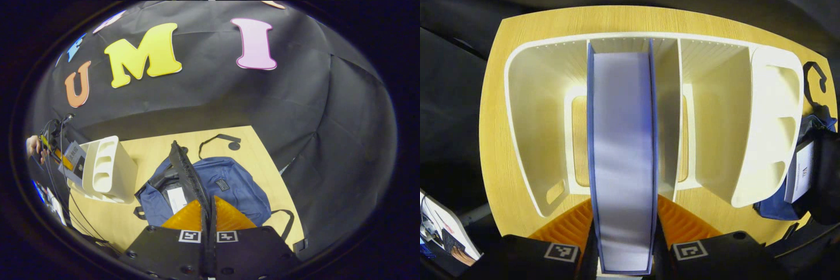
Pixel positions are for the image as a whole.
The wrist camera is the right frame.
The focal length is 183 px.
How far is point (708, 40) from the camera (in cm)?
14.4
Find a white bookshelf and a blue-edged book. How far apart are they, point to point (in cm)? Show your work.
White bookshelf: pixel (536, 101), depth ≈ 19.8 cm
Blue-edged book: pixel (624, 158), depth ≈ 10.6 cm
Offset across the image ≈ 11.8 cm
Depth offset = 19.8 − 10.6 = 9.2 cm
Distance = √(offset across the image² + depth offset²) = √(11.8² + 9.2²) = 15.0 cm
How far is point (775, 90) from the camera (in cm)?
16.3
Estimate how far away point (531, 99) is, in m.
0.187
